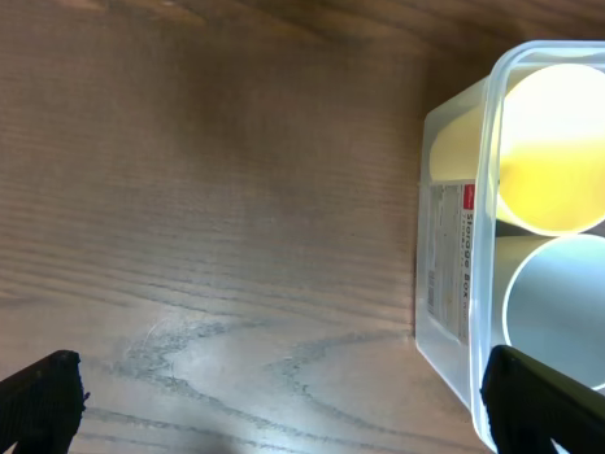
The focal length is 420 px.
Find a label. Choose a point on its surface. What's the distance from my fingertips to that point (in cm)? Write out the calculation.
Where the fingertips would meet: at (270, 371), depth ≈ 9.5 cm
Label: at (448, 214), depth ≈ 22.0 cm
Ahead = object depth - fingertip depth = 22.0 - 9.5 = 12.5 cm
Right of the fingertips ≈ 9.2 cm
Down from the fingertips ≈ -3.7 cm
Total distance = √(ahead² + right² + down²) = √(12.5² + 9.2² + (-3.7)²) = 16.0 cm
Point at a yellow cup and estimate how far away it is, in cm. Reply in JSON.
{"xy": [570, 136], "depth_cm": 21.8}
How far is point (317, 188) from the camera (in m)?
0.272
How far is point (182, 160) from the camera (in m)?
0.263
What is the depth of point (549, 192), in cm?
22.5
